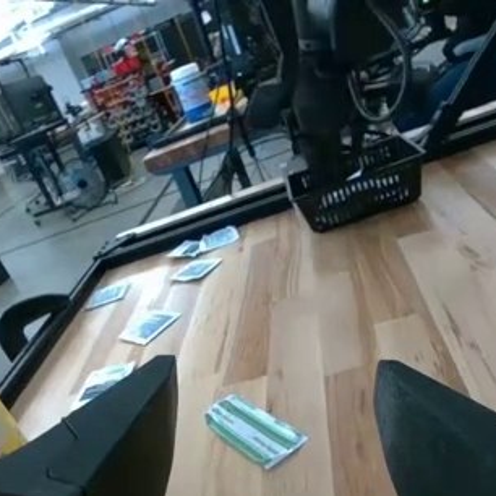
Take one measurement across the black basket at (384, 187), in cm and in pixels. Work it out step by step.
Physical size ≈ 15.6 cm
Edges: (296, 205), (422, 162)
Size in pixels = √((422 − 296)² + (205 − 162)²) = 133 px
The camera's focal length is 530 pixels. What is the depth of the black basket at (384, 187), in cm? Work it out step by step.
Depth = focal length × physical size ÷ size in pixels = 530 × 15.6 ÷ 133 = 62.2 cm
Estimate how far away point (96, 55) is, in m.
4.921
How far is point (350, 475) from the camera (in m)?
0.303
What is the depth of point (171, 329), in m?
0.559
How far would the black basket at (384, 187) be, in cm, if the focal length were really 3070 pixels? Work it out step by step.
Depth = focal length × physical size ÷ size in pixels = 3070 × 15.6 ÷ 133 = 360.1 cm
